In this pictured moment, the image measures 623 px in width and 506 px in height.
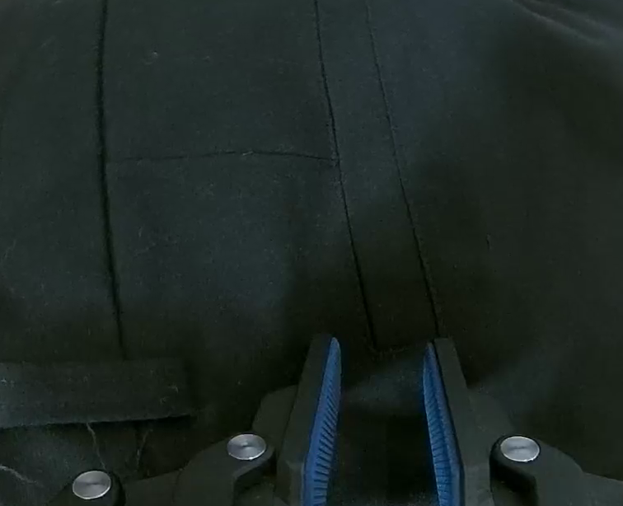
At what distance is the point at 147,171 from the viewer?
0.503 feet

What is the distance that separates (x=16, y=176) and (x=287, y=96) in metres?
0.10

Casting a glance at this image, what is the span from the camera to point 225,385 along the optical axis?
130mm

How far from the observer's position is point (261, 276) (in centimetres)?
14.2

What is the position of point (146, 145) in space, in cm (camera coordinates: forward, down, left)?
(15.7, -3.4, 5.4)

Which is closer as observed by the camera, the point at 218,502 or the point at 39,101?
the point at 218,502

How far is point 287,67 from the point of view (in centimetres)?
17.1

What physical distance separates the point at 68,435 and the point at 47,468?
12mm

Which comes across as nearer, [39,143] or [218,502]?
[218,502]

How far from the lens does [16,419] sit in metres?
0.12

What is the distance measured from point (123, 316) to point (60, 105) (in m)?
0.08

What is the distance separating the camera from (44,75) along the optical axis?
6.45 inches

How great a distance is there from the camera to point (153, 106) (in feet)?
0.53

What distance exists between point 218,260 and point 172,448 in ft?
0.18

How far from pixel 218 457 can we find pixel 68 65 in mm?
154

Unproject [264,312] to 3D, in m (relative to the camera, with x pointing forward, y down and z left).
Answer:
(0.138, 0.016, 0.013)

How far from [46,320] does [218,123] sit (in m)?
0.08

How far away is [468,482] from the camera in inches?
2.96

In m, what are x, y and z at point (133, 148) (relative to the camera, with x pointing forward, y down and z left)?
(0.156, -0.033, 0.058)

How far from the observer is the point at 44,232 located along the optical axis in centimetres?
14.3

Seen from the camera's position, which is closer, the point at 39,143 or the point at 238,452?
the point at 238,452
